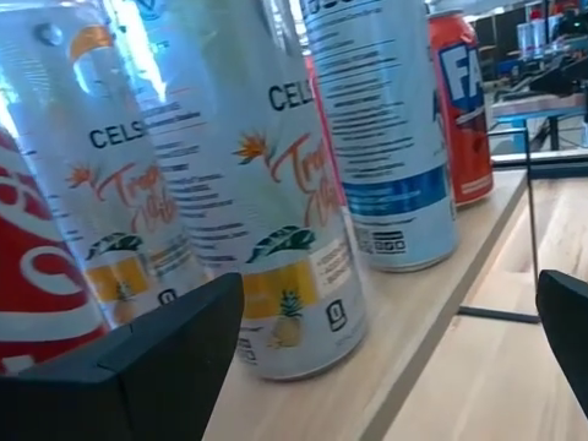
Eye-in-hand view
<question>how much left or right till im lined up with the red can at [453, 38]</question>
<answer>Right 0.048 m</answer>
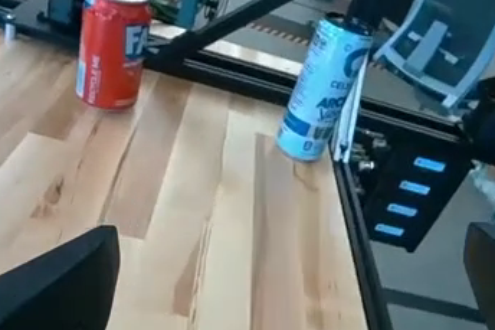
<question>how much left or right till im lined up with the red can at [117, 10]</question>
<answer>Left 0.137 m</answer>
